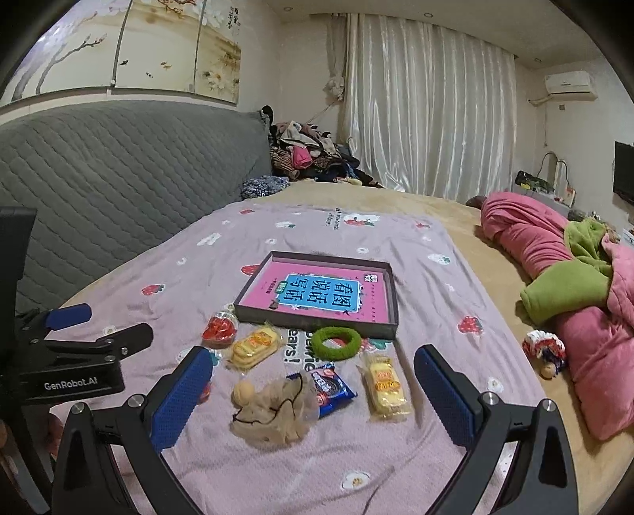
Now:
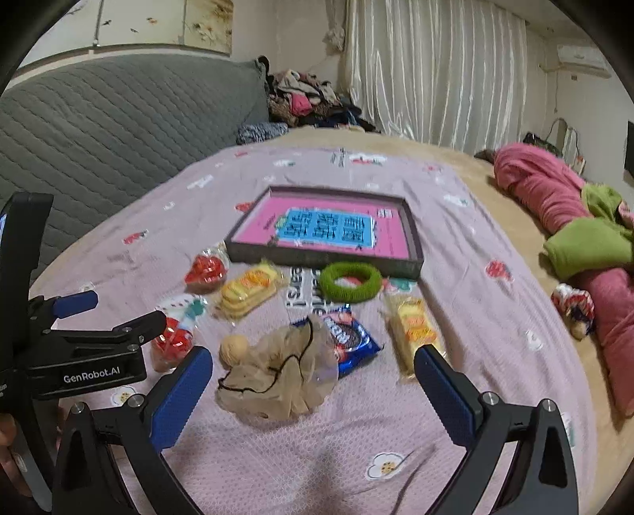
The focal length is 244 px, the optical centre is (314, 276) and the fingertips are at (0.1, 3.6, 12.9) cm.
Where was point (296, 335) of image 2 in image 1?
[291, 385]
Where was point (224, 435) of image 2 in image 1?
[236, 454]
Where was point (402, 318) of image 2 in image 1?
[373, 373]
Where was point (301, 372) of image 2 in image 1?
[294, 411]
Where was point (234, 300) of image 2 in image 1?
[243, 356]
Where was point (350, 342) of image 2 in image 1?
[331, 391]
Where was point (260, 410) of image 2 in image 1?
[263, 435]
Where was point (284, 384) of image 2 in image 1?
[281, 419]
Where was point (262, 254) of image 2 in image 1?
[265, 317]
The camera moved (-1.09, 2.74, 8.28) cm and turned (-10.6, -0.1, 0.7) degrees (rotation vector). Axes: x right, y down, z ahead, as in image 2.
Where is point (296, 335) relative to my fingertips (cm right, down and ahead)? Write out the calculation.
In image 1: (291, 385)
Lens distortion: small
With the camera's turn undone = (291, 385) rotated by (10.6, 0.1, -0.7) degrees = (294, 335)
Shift in x = 294 - 296 = -2 px, too small to triangulate
Estimated depth ≈ 20.0 cm
Right of the camera = (x - centre x) * depth / focal length = (296 - 314) * 20.0 / 244 = -1.5 cm
Down from the camera = (y - centre y) * depth / focal length = (335 - 276) * 20.0 / 244 = 4.8 cm
Offset = (right, down, depth) - fingertips = (-1.5, 4.8, 20.0) - (0.1, 3.6, 12.9) = (-1.6, 1.2, 7.1) cm
Between the fingers? no
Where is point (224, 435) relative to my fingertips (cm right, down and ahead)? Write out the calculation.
In image 1: (236, 454)
Lens distortion: too large to triangulate
Estimated depth ≈ 16.3 cm
Right of the camera ≈ -7.6 cm
Down from the camera ≈ 13.4 cm
Offset = (right, down, depth) - fingertips = (-7.6, 13.4, 16.3) - (0.1, 3.6, 12.9) = (-7.7, 9.8, 3.4) cm
Between the fingers? no
